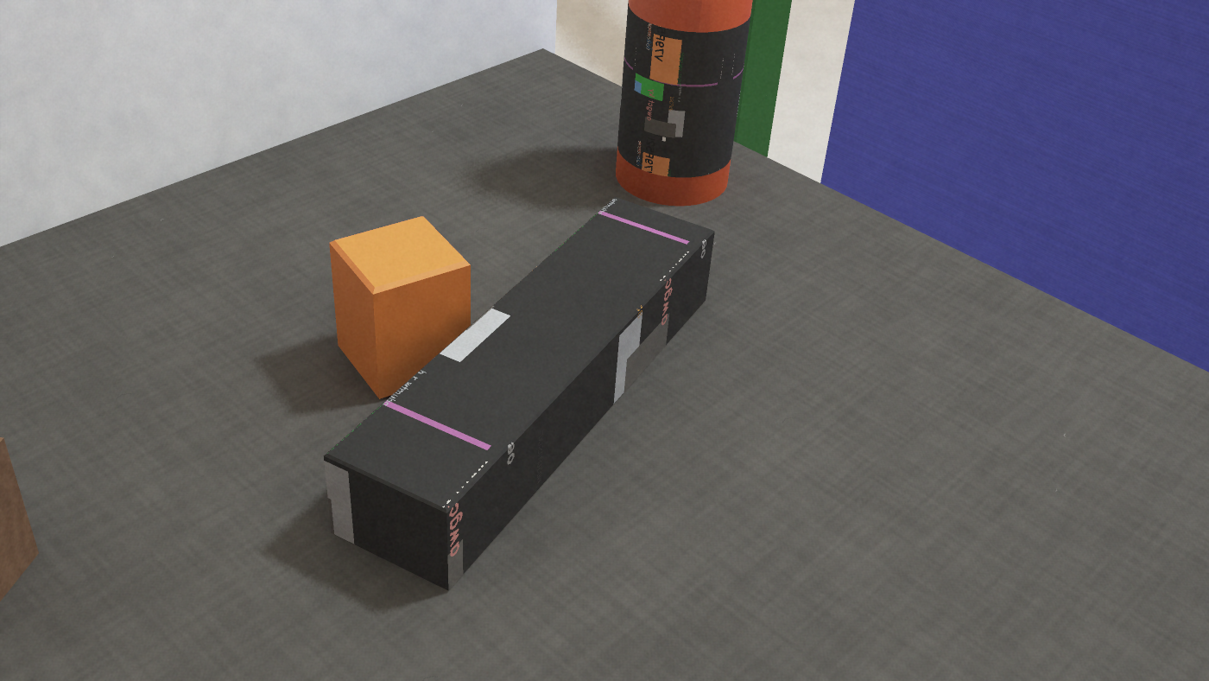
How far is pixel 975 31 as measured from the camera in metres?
0.891

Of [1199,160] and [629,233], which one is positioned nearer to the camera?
[629,233]

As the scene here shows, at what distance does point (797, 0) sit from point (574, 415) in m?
2.163

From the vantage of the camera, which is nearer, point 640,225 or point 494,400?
point 494,400

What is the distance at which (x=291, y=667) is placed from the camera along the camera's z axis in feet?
1.194

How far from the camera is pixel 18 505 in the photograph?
37.7 centimetres

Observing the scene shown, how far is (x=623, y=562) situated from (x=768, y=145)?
1542 millimetres

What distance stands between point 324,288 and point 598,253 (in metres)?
0.116

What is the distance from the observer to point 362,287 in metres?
0.437

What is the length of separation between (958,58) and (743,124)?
2.968 ft

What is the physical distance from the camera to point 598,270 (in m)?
0.472

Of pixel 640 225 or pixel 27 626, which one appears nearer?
pixel 27 626

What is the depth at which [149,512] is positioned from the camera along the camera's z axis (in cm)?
40.9

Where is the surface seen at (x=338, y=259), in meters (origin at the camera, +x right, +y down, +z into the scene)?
(-0.095, -0.029, 0.450)

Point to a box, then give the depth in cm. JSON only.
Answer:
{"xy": [515, 392], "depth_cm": 41.3}

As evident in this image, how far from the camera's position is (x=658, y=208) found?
1.894 ft

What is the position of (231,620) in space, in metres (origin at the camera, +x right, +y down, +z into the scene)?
(-0.111, 0.083, 0.376)

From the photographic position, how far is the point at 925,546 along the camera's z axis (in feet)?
1.370
